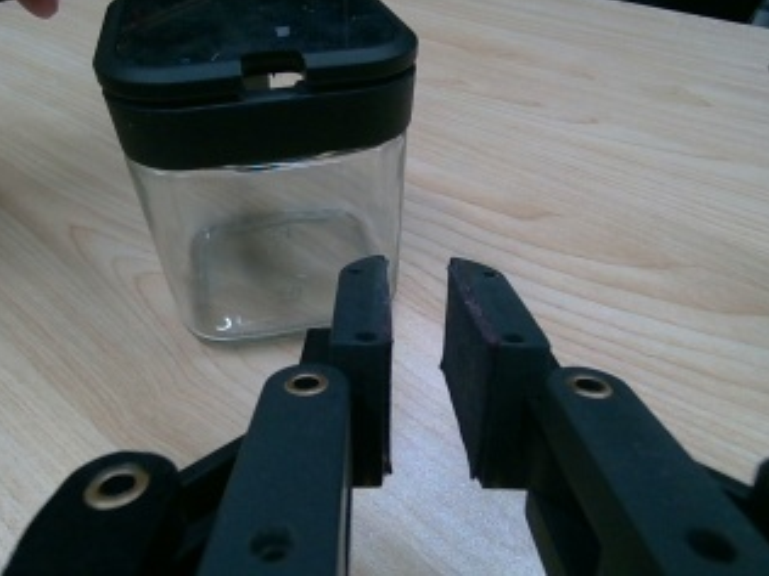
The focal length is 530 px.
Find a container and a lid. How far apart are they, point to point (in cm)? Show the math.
Container: pixel (259, 83), depth ~ 12.3 cm
Lid: pixel (191, 44), depth ~ 12.3 cm
Gap across the image ~ 1.8 cm
Depth gap = 12.3 - 12.3 = 0.0 cm
Distance = sqrt(gap across the image**2 + depth gap**2) = sqrt(1.8**2 + 0.0**2) = 1.8 cm
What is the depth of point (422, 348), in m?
0.169
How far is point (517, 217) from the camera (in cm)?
22.1
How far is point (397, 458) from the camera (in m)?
0.141
